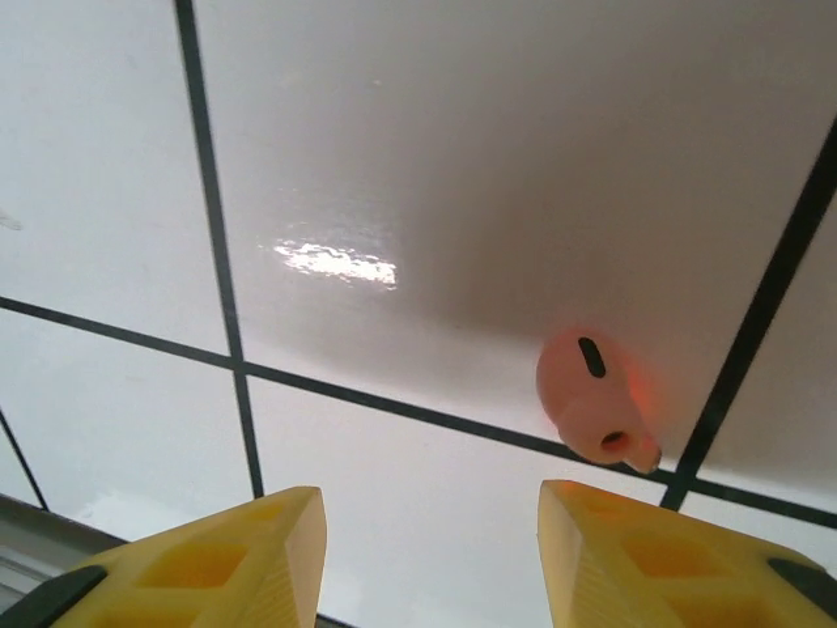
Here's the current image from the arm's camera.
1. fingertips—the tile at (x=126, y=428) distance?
Estimated at 4 inches.
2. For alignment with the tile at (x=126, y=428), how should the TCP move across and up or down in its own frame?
Move the gripper 4 inches left and 1 inch down.
